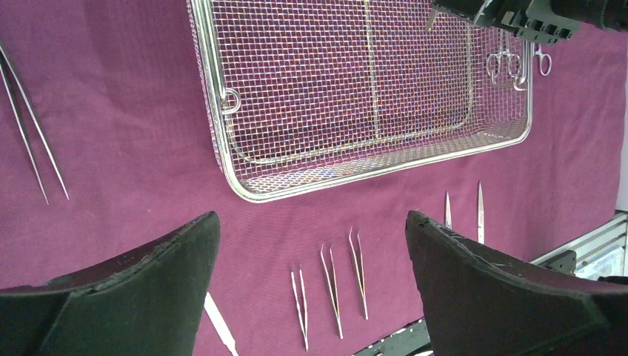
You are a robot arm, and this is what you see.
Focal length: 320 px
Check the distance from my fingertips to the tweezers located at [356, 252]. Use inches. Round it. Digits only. 9
